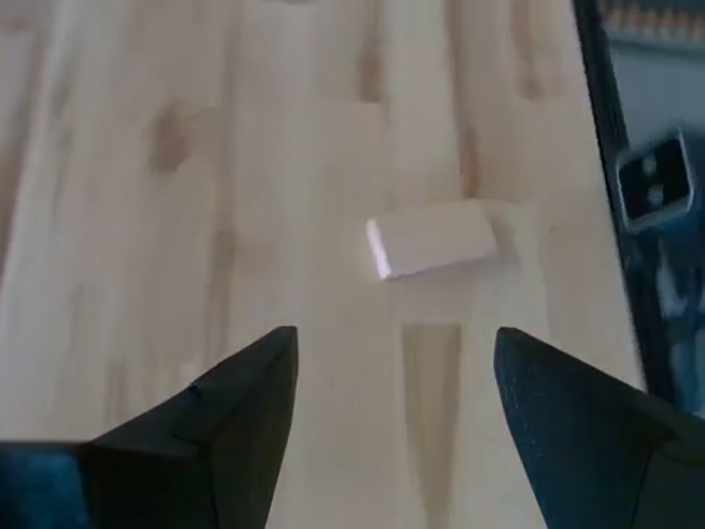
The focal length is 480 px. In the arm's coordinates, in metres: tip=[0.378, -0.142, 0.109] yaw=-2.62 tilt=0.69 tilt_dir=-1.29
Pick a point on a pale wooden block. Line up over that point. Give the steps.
Pale wooden block: at (438, 235)
Spot straight below the gripper: (335, 390)
Gap right in the image ≈ 0.053 m
Gap up in the image ≈ 0.079 m
Image right, in the arm's axes = (cos(yaw), sin(yaw)) = (cos(-2.62), sin(-2.62)) = (-0.867, -0.498)
Image up, in the arm's axes = (-sin(yaw), cos(yaw)) = (0.498, -0.867)
Move = gap right * image right + gap up * image up = 0.053 * (-0.867, -0.498) + 0.079 * (0.498, -0.867) = (-0.007, -0.095) m
Target = tip + move = (0.378, -0.142) + (-0.007, -0.095) = (0.371, -0.237) m
Length of the move = sqrt((-0.007)^2 + (-0.095)^2) = 0.095 m
Lined up before the move (within 0.02 m)? 0.095 >= 0.02, so no
